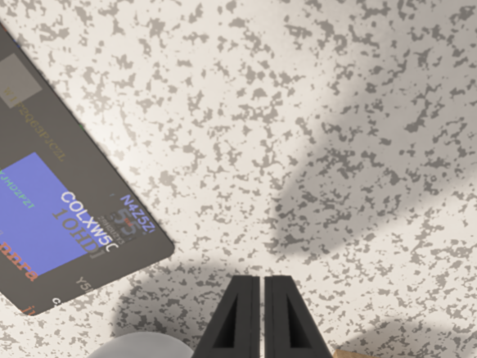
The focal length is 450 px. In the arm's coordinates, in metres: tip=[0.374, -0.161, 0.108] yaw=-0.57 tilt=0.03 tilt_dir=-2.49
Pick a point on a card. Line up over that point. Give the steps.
Card: at (12, 161)
Going straight down, the gripper lands at: (262, 258)
Offset right in the picture ≈ -0.061 m
Offset up in the picture ≈ 0.030 m
Picture right, in the arm's axes = (cos(yaw), sin(yaw)) = (cos(-0.57), sin(-0.57)) = (0.842, -0.540)
Picture up, in the arm's axes = (-sin(yaw), cos(yaw)) = (0.540, 0.842)
Move = offset right × picture right + offset up × picture up = -0.061 × (0.842, -0.540) + 0.030 × (0.540, 0.842) = (-0.035, 0.058) m
New position = tip + move = (0.374, -0.161) + (-0.035, 0.058) = (0.339, -0.103) m
Length of the move = √((-0.035)² + 0.058²) = 0.068 m
Lined up to begin with (within 0.02 m)? 0.068 ≥ 0.02, so no
